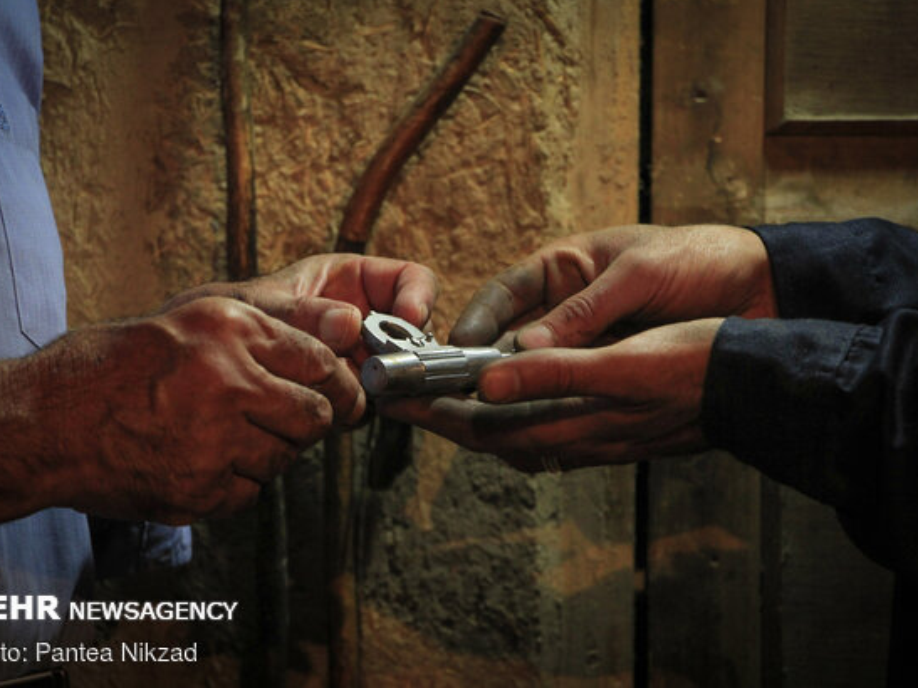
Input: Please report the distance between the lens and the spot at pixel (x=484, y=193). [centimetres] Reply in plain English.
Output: Measured from the camera, the spot at pixel (x=484, y=193) is 71.4 centimetres away.
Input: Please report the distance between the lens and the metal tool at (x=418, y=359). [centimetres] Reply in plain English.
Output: Measured from the camera, the metal tool at (x=418, y=359) is 54.4 centimetres away.
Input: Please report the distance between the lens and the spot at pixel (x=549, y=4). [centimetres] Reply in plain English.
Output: Measured from the camera, the spot at pixel (x=549, y=4) is 70.5 centimetres away.
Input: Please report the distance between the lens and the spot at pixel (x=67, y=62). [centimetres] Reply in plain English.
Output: Measured from the camera, the spot at pixel (x=67, y=62) is 71.6 centimetres away.
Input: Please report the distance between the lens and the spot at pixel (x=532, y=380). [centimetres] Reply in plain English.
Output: Measured from the camera, the spot at pixel (x=532, y=380) is 52.3 centimetres away.
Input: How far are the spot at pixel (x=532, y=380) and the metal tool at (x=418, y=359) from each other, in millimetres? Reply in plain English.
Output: The vector from the spot at pixel (x=532, y=380) to the metal tool at (x=418, y=359) has a length of 62 millimetres.
